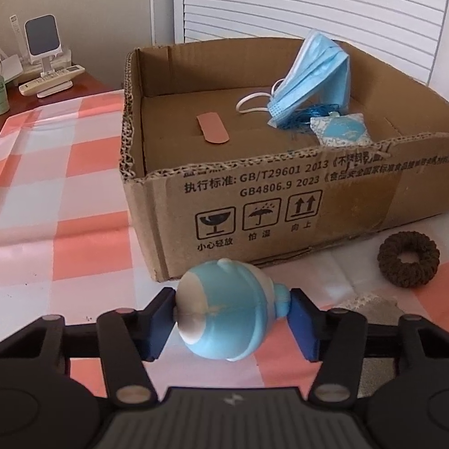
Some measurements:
Tracing a straight line with your finger from the small blue sachet at (341, 131) toward the plaster, do you move left or right?
(A) right (B) left
-> B
With equal real widths, which would appear wider in the image: the plaster or the soft light-blue round toy?
(A) the soft light-blue round toy (B) the plaster
-> A
To bring the camera into contact with one of the soft light-blue round toy or the small blue sachet at (341, 131), which needs less travel?
(A) the soft light-blue round toy (B) the small blue sachet
-> A
Which would a vertical shutter slit moving right-to-left across the frame expose first, the plaster or the small blue sachet at (341, 131)?
(A) the small blue sachet (B) the plaster
-> A
